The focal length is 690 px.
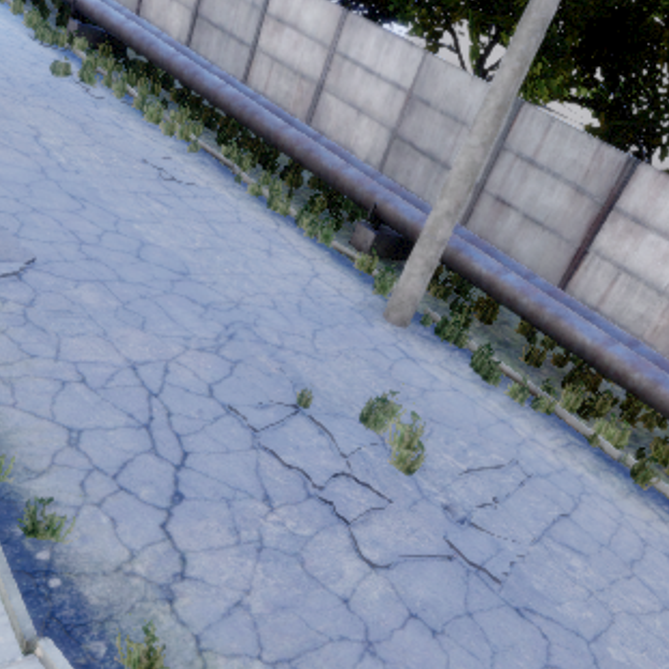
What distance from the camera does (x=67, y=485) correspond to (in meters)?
5.62

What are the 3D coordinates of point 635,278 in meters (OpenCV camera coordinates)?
(6.07, -1.01, 14.07)

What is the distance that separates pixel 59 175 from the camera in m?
12.0

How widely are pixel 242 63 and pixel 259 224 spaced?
9647 millimetres

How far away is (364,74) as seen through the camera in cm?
1870

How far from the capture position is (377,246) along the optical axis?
1489cm

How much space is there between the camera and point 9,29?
65.7ft

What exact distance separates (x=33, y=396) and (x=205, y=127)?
1397cm

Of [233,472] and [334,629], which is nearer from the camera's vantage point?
[334,629]

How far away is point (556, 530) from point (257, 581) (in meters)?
4.18

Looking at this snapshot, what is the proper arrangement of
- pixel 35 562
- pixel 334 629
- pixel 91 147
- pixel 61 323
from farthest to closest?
pixel 91 147 → pixel 61 323 → pixel 334 629 → pixel 35 562

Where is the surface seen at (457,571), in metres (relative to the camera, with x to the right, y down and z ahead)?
(1.22, 2.36, 6.47)

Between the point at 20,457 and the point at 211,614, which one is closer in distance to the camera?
the point at 211,614

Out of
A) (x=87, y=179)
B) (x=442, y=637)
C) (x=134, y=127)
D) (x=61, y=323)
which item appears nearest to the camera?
(x=442, y=637)

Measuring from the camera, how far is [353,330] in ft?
36.2

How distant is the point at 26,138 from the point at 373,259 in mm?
6324

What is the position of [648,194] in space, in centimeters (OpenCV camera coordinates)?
(614, -258, 1395)

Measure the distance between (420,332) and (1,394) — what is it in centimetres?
736

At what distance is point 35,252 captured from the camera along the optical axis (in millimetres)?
9168

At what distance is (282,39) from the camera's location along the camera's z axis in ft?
67.6

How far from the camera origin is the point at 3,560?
4.53 meters

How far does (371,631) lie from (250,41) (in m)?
19.3

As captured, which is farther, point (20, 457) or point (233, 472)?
point (233, 472)
